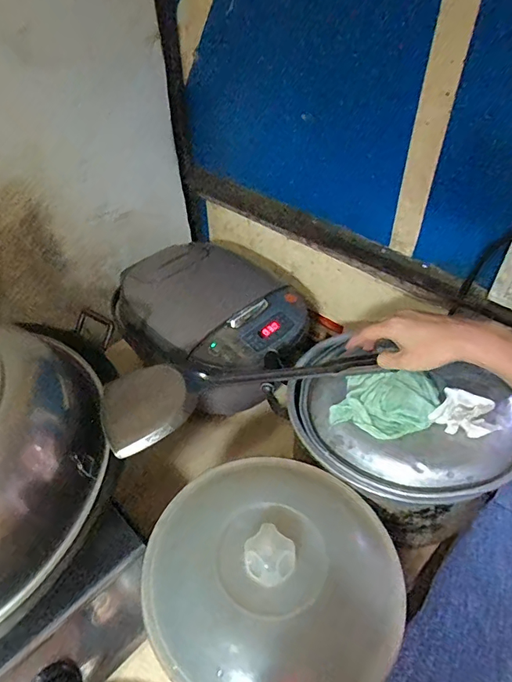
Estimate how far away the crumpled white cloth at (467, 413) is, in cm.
49.9
